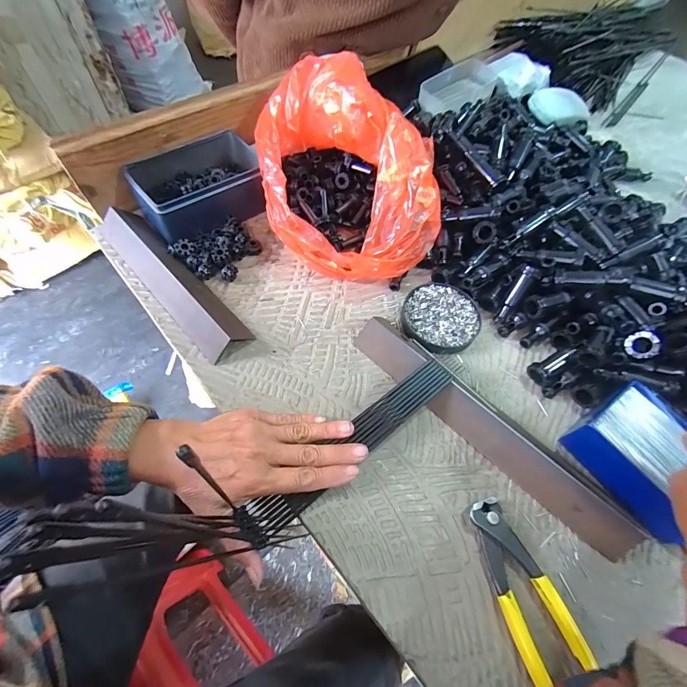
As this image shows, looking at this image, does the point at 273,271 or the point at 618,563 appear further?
the point at 273,271

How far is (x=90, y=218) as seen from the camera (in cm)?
135.9

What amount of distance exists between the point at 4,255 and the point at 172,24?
1559 millimetres

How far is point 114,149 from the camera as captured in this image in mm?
395

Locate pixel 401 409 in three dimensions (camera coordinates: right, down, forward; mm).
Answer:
(53, 60, 328)

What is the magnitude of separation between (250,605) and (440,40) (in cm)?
125.5

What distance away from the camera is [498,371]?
377 mm

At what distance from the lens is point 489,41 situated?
0.686m

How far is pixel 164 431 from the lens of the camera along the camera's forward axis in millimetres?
290

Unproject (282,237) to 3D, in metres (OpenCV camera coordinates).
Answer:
(-0.070, -0.120, 0.410)

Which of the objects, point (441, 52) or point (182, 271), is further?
point (441, 52)

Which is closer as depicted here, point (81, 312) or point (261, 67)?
point (261, 67)

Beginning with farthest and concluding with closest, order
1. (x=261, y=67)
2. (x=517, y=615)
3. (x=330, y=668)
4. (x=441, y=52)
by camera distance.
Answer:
(x=441, y=52) → (x=261, y=67) → (x=330, y=668) → (x=517, y=615)

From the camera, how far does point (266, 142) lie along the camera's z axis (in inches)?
16.27

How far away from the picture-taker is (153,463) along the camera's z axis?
276mm

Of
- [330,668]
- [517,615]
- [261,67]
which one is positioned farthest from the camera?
[261,67]

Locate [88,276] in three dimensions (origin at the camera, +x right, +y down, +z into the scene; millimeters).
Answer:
(-1025, -267, 1437)

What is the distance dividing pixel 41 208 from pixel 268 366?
59.25 inches

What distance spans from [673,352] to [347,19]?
532 millimetres

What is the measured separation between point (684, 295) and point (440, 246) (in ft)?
0.780

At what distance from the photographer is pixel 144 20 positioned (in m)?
1.730

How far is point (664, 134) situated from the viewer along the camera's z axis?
653mm

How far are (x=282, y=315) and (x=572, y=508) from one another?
31.8cm
